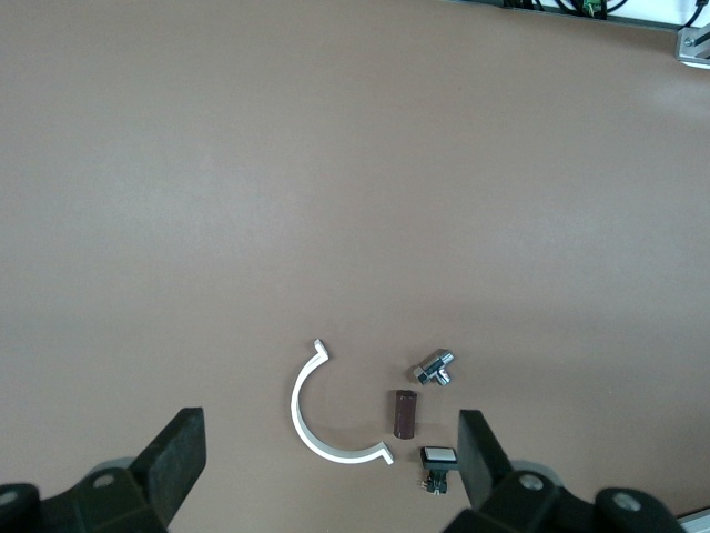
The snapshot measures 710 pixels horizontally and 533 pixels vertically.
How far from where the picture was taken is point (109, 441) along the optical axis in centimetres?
60.3

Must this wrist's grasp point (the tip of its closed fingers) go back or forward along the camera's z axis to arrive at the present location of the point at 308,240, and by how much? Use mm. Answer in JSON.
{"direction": "forward", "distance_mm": 434}

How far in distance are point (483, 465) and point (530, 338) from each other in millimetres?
542

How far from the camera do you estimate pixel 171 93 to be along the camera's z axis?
0.582 m

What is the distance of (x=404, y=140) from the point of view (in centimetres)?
59.6

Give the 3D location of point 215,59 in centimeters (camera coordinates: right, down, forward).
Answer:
(-19.5, -28.9, 58.2)

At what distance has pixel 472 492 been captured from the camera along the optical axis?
13.4cm

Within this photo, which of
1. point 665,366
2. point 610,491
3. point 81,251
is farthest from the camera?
point 665,366

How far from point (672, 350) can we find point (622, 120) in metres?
0.342

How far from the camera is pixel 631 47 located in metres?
0.601

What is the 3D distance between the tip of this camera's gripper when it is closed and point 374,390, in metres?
0.461

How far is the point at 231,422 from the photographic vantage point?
1.992 ft

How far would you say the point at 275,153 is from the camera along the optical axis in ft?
1.939

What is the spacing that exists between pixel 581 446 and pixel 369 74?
61.6 centimetres

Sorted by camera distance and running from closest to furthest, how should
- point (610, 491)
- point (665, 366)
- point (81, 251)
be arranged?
point (610, 491), point (81, 251), point (665, 366)

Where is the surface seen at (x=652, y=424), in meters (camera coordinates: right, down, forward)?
(0.436, 0.227, 0.631)

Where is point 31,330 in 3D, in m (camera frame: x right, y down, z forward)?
(-0.454, 0.082, 0.591)

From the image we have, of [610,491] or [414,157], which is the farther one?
[414,157]

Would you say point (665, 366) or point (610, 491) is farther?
point (665, 366)

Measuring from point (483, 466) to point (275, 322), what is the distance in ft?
1.660

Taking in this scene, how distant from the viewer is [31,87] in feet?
1.886

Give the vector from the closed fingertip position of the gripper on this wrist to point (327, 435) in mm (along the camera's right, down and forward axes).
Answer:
(-33, 172, 448)

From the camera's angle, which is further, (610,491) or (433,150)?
(433,150)

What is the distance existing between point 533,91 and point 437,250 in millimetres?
260

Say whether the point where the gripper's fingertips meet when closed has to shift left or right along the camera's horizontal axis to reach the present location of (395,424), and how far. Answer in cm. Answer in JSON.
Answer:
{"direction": "right", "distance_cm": 6.2}

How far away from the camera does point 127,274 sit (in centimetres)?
59.3

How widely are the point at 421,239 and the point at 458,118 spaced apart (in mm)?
176
